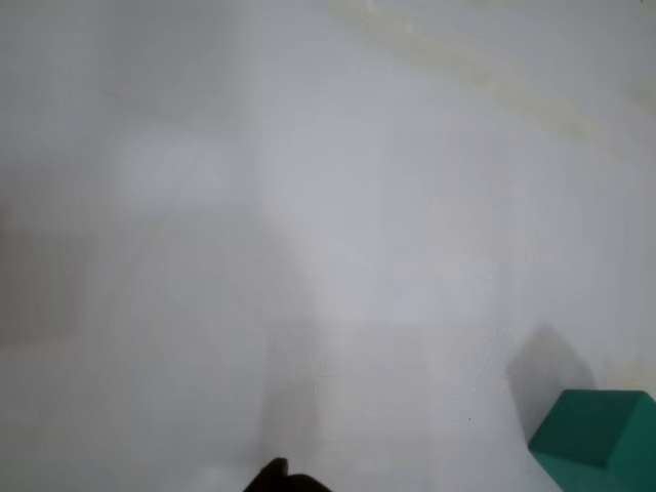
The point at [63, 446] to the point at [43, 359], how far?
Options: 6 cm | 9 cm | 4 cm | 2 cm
4 cm
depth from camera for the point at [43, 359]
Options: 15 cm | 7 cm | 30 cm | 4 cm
15 cm
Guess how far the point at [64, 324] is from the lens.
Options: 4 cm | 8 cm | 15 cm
15 cm
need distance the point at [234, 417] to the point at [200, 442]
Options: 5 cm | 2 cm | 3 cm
2 cm
